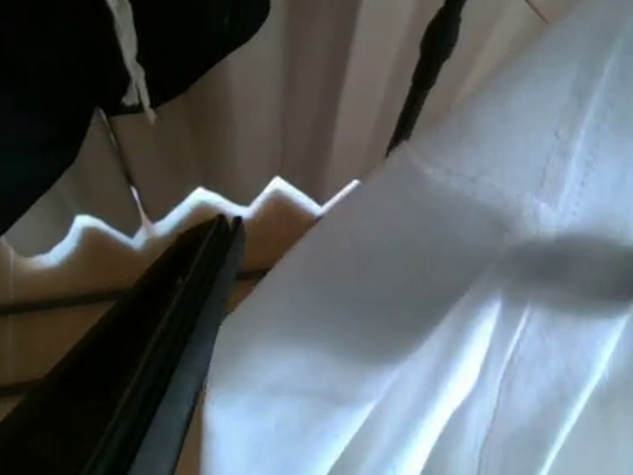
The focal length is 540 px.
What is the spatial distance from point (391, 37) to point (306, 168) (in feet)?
1.236

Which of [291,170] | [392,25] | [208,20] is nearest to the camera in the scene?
[208,20]

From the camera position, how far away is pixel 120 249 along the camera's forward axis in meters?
1.297

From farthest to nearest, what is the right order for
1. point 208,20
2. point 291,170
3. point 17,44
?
point 291,170 > point 208,20 > point 17,44

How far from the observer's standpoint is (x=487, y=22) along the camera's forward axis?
91.6cm

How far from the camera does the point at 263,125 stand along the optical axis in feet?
3.566

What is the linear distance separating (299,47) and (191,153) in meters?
0.329

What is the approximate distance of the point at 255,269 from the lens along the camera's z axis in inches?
51.03

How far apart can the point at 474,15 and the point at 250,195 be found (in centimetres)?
61.7

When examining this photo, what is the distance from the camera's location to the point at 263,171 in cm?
122.7

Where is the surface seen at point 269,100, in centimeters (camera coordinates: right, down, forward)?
(-8.1, -25.4, 104.4)

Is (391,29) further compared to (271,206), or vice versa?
(271,206)

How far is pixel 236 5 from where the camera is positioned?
66.3 centimetres

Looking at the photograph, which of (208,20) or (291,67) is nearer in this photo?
(208,20)

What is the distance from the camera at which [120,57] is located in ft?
1.639

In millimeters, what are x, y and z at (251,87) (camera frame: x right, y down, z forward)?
(-106, -257, 969)

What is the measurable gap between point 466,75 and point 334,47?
29.8 cm

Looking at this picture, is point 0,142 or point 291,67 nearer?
point 0,142

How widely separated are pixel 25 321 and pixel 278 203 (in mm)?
588

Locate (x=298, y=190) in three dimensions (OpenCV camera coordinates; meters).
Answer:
(-0.037, -0.111, 1.316)

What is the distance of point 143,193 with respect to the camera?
3.779ft

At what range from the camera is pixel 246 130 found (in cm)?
105.7

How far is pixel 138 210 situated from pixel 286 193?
338 mm
